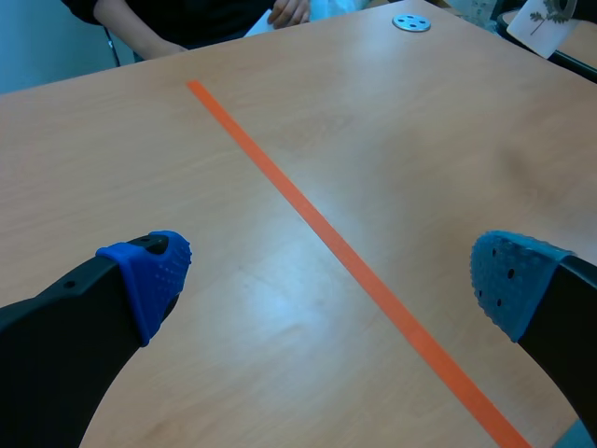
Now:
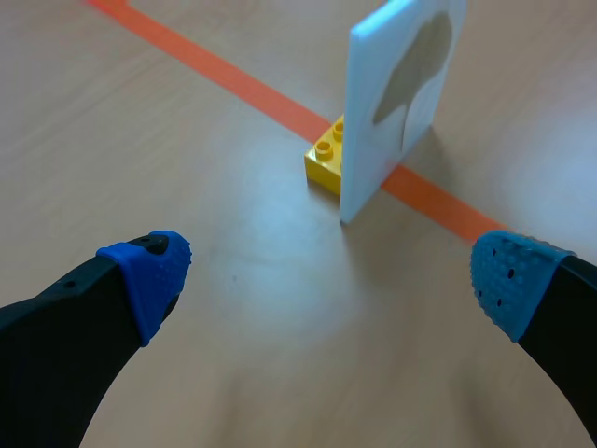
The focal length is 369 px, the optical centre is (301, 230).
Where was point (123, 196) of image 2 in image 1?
[200, 221]
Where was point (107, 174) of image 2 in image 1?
[195, 207]
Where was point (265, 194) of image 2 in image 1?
[273, 240]
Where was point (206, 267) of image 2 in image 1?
[232, 267]
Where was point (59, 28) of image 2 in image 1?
[189, 121]
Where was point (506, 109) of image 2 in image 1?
[415, 233]
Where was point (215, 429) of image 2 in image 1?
[214, 341]
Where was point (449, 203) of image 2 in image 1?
[365, 271]
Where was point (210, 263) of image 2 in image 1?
[234, 266]
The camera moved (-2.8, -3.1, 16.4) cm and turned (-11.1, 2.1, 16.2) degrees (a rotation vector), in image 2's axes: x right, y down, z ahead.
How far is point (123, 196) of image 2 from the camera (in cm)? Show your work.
In image 1: (200, 221)
Lens distortion: small
Corrected for the turn = (200, 221) rotated by (11.1, -2.1, -16.2) degrees = (175, 180)
Shift in x = 175 - 123 = 52 px
Pixels from centre = 175 - 301 = -126 px
Depth = (focal length * move right - pixels from centre * move ahead) / shift = (369 * (-2.8) - (-126) * 16.4) / 52 = (-1033.2 - (-2066.4)) / 52 = 1033.2 / 52 = 19.9 cm
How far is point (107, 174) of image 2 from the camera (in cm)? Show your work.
In image 1: (195, 207)
Lens distortion: small
Corrected for the turn = (195, 207) rotated by (11.1, -2.1, -16.2) degrees = (165, 168)
Shift in x = 165 - 107 = 58 px
Pixels from centre = 165 - 301 = -136 px
Depth = (focal length * move right - pixels from centre * move ahead) / shift = (369 * (-2.8) - (-136) * 16.4) / 58 = (-1033.2 - (-2230.4)) / 58 = 1197.2 / 58 = 20.6 cm
